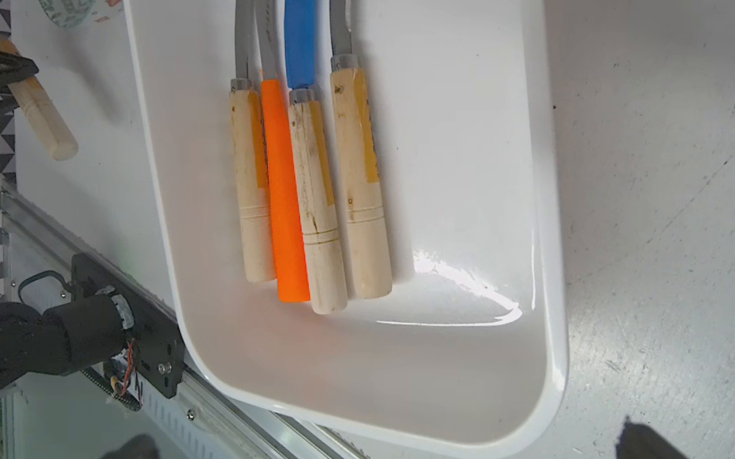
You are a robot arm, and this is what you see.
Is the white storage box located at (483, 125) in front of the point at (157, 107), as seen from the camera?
yes
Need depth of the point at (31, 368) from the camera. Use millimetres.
376 mm
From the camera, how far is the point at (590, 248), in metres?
0.222 m
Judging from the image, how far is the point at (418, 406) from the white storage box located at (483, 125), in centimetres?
13.4 cm
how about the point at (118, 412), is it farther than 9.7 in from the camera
yes
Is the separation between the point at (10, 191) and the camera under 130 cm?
yes
